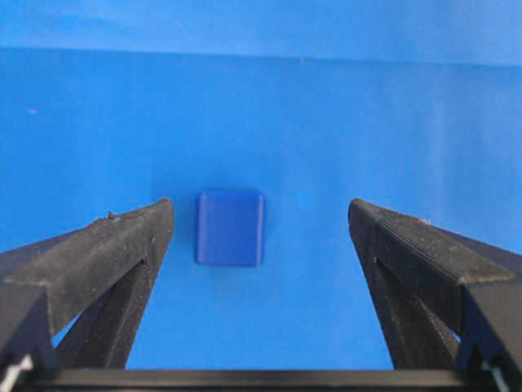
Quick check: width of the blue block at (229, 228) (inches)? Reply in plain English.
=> The blue block at (229, 228) measures 1.5 inches across.
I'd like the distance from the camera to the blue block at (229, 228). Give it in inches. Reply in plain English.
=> The depth of the blue block at (229, 228) is 11.4 inches.
